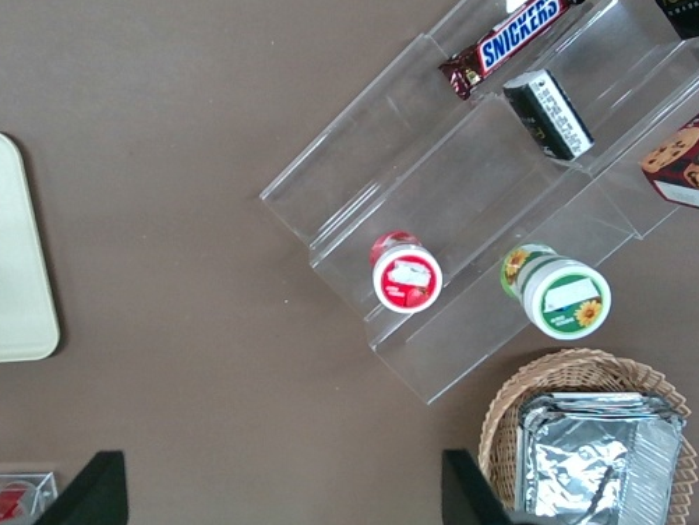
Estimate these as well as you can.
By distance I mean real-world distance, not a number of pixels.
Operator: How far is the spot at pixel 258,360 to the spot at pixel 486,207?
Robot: 12.1 inches.
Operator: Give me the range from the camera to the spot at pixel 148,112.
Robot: 22.1 inches.
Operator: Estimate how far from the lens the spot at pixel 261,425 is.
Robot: 25.9 inches.
